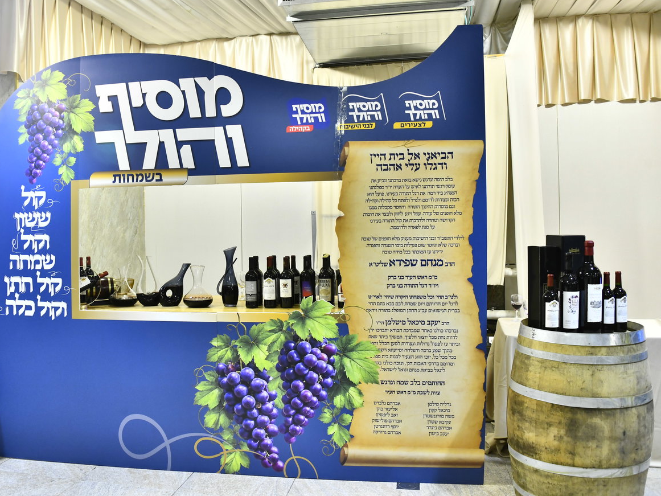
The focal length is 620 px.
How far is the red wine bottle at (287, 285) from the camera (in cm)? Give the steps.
Edge pixels: (285, 256), (286, 308)
True span ≈ 30.9 cm
Apparent span = √((286 - 285)² + (308 - 256)²) = 52 px
Depth = focal length × true span / apparent span = 620 × 30.9 / 52 = 368.4 cm
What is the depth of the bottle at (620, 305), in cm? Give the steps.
Edge pixels: (618, 271), (622, 332)
True span ≈ 30.0 cm
Apparent span = √((622 - 618)² + (332 - 271)²) = 61 px
Depth = focal length × true span / apparent span = 620 × 30.0 / 61 = 304.9 cm
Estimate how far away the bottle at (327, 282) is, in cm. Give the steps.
Edge pixels: (327, 253), (324, 300)
True span ≈ 27.5 cm
Apparent span = √((327 - 324)² + (300 - 253)²) = 47 px
Depth = focal length × true span / apparent span = 620 × 27.5 / 47 = 362.8 cm
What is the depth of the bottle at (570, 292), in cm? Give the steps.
Edge pixels: (566, 253), (571, 331)
True span ≈ 37.6 cm
Apparent span = √((571 - 566)² + (331 - 253)²) = 78 px
Depth = focal length × true span / apparent span = 620 × 37.6 / 78 = 298.9 cm
